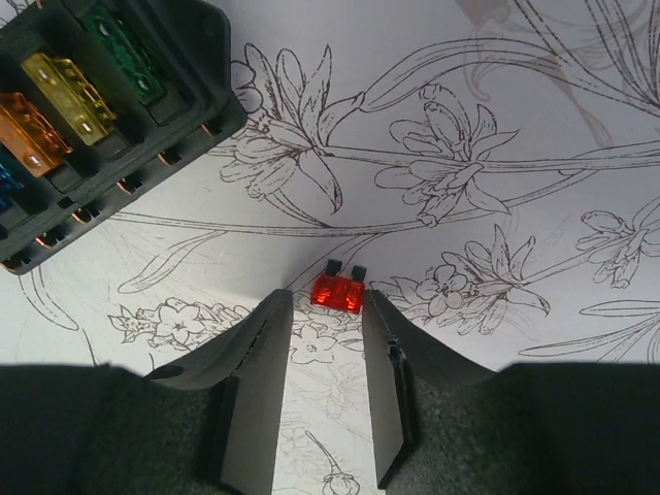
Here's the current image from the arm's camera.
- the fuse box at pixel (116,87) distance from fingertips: 9.1 cm
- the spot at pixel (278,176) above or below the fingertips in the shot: above
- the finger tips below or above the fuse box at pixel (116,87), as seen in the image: below
